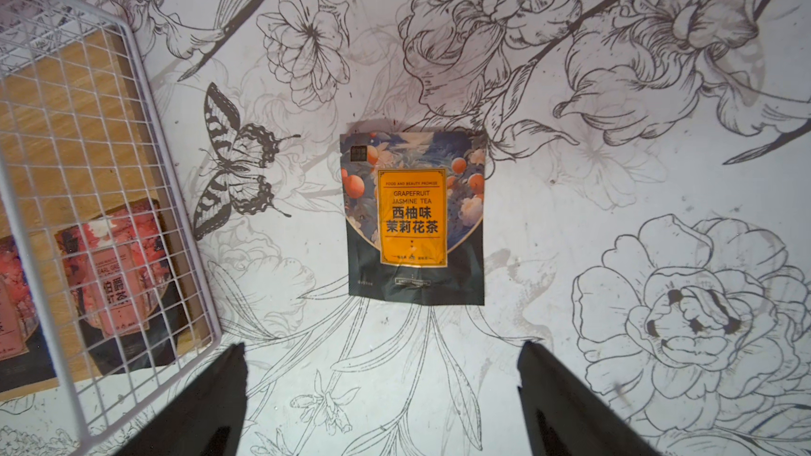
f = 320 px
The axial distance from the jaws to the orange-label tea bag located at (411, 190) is 3.6 in.
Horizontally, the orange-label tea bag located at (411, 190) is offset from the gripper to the right.
